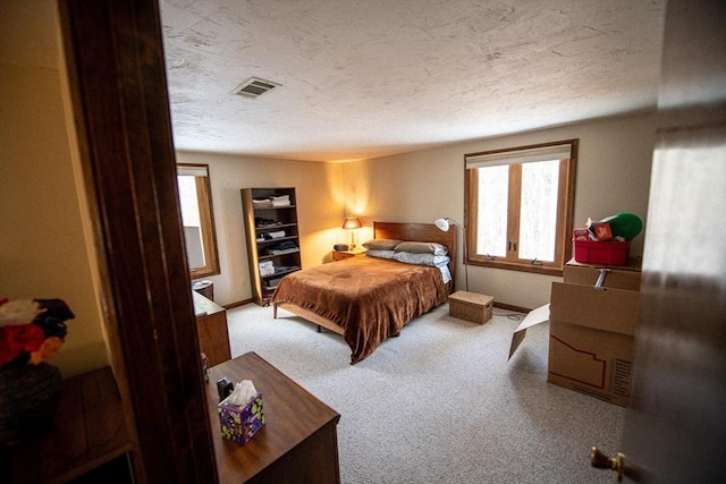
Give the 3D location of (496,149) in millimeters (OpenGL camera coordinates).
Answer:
(1664, 1161, -3531)

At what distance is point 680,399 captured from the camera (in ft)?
1.64

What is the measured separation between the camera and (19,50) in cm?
92

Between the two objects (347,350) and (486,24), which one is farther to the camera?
(347,350)

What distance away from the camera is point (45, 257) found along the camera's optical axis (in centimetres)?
102

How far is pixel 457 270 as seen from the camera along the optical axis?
13.6 ft

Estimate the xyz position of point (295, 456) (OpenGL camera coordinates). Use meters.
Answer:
(-0.24, -0.76, -1.01)

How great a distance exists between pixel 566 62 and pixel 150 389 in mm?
2206

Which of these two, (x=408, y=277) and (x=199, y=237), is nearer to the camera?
(x=408, y=277)

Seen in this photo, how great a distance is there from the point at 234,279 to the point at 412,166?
3.26 meters

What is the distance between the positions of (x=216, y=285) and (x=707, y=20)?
4670mm

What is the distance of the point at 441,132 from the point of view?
10.1 ft

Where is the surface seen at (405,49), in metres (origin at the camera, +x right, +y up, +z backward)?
(0.20, 0.91, -1.33)

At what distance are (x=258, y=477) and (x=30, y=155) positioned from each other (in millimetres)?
1344

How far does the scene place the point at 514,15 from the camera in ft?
3.64

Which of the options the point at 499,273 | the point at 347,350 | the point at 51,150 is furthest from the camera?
the point at 499,273

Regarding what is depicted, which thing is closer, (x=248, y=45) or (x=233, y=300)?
(x=248, y=45)

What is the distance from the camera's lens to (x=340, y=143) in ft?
11.6

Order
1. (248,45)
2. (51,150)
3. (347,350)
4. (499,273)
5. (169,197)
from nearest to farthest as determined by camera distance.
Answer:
(169,197)
(51,150)
(248,45)
(347,350)
(499,273)

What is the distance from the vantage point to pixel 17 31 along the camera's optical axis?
84 cm

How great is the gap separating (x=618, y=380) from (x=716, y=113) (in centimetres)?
235

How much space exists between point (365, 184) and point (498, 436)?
415 centimetres

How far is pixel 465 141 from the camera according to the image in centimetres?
367
